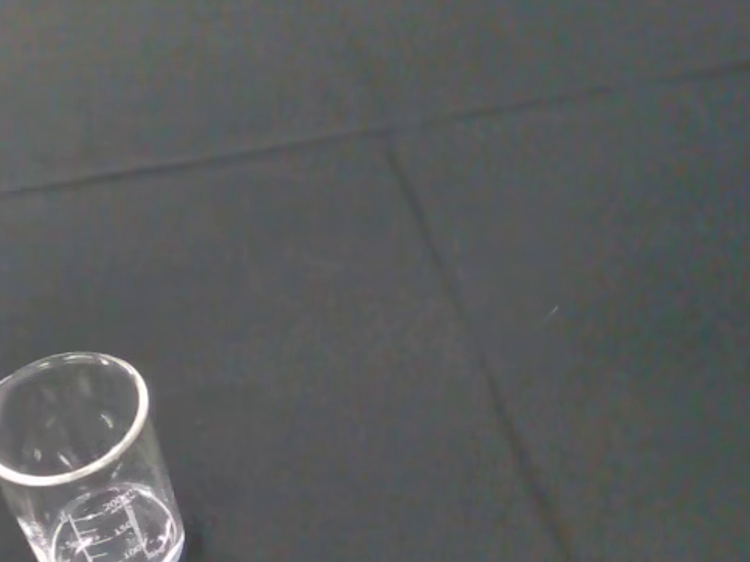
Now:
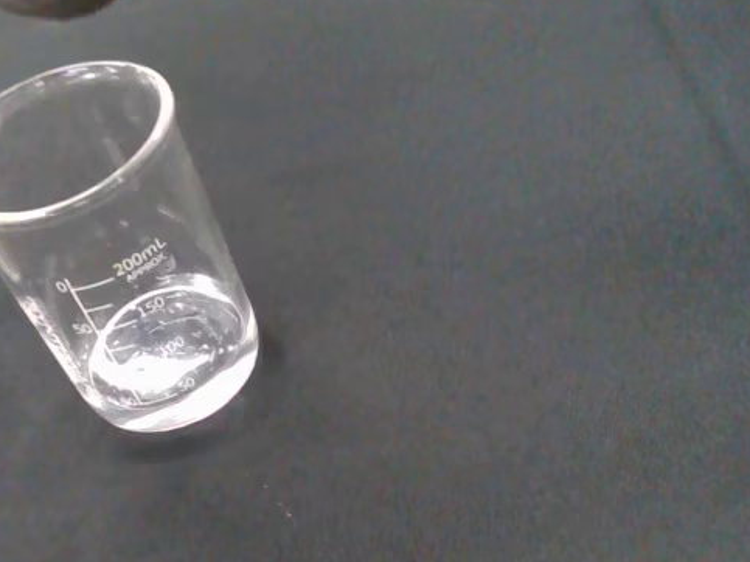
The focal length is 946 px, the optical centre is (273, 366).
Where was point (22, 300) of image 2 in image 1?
[25, 522]
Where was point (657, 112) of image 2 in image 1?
[454, 364]
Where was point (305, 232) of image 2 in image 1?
[211, 444]
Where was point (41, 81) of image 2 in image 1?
[45, 362]
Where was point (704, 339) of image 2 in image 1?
[487, 540]
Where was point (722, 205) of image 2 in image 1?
[497, 441]
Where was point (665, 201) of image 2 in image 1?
[461, 435]
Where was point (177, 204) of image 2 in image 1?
[146, 459]
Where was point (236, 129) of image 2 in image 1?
[150, 351]
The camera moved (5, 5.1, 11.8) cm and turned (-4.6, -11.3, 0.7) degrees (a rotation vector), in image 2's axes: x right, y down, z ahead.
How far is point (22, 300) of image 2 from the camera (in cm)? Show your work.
In image 1: (25, 522)
Lens distortion: small
Corrected for the turn = (25, 522) rotated by (4.6, 11.3, -0.7) degrees = (220, 443)
Disparity in x = 220 − 22 = 198 px
Pixels from centre = 220 − 273 = -53 px
Depth = (focal length × move right − pixels from centre × move ahead) ÷ disparity = (946 × 5 − (-53) × 11.8) ÷ 198 = (4730 − (-625.4)) ÷ 198 = 5355.4 ÷ 198 = 27.0 cm
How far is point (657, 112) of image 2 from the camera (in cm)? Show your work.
In image 1: (454, 364)
Lens distortion: small
Corrected for the turn = (454, 364) rotated by (4.6, 11.3, -0.7) degrees = (658, 282)
Disparity in y = 282 − 112 = 170 px
Pixels from centre = 282 − 366 = -84 px
Depth = (focal length × move down − pixels from centre × move ahead) ÷ disparity = (946 × 5.1 − (-84) × 11.8) ÷ 170 = (4824.6 − (-991.2)) ÷ 170 = 5815.8 ÷ 170 = 34.2 cm
